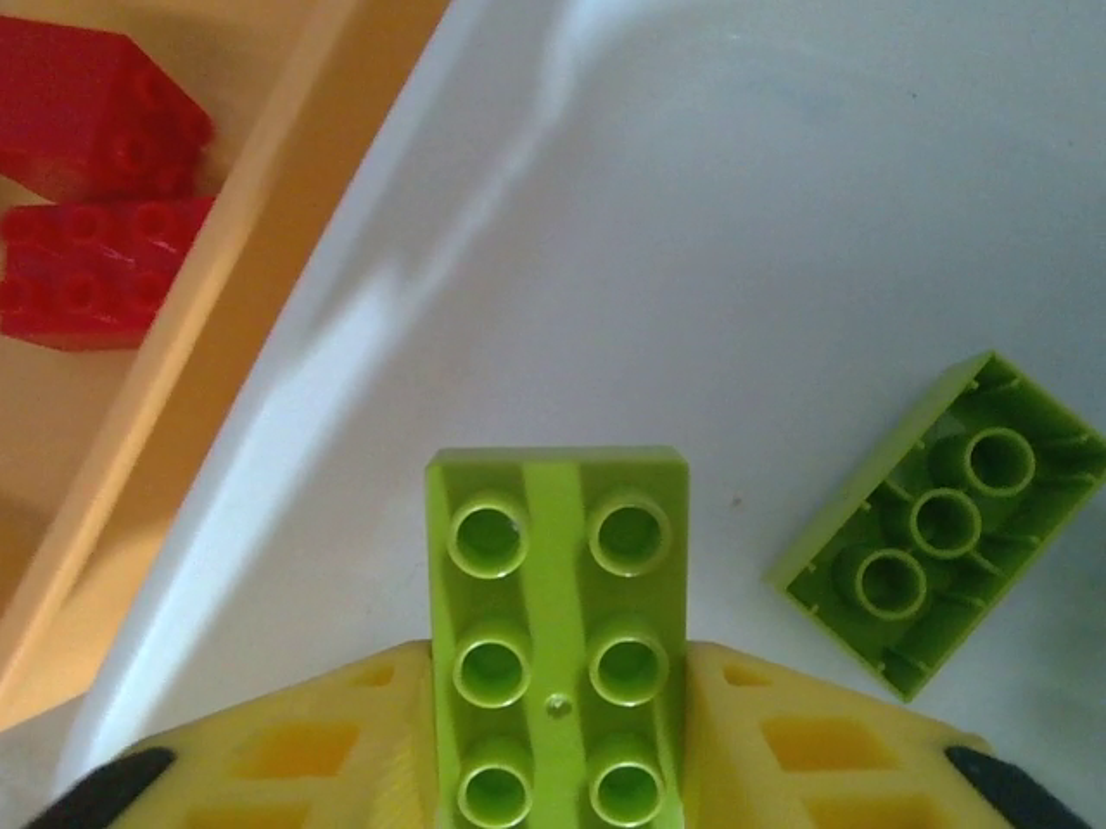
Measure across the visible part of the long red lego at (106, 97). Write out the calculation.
Physical size ~ 3.5 cm
Edges: (106, 33), (106, 197)
Size in the image = 197 - 33 = 164 px
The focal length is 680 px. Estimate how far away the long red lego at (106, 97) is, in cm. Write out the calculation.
Distance = focal length * physical size / size in the image = 680 * 3.5 / 164 = 14.5 cm
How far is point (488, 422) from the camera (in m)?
0.163
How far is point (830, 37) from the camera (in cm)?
16.0
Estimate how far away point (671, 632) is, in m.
0.084
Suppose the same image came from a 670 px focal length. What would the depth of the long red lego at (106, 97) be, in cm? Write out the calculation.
Distance = focal length * physical size / size in the image = 670 * 3.5 / 164 = 14.3 cm
